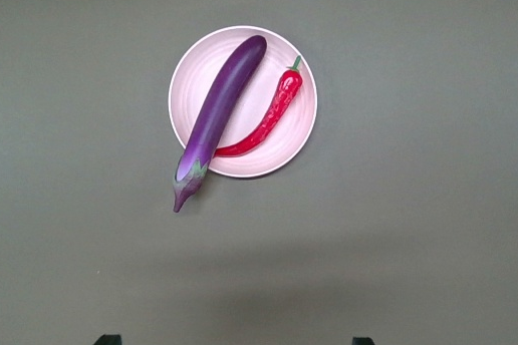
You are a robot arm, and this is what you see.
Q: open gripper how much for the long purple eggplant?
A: 1.4 in
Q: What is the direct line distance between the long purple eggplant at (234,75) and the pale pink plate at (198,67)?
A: 2.5 in
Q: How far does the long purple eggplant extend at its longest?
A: 9.3 in
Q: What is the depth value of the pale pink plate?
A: 20.7 in
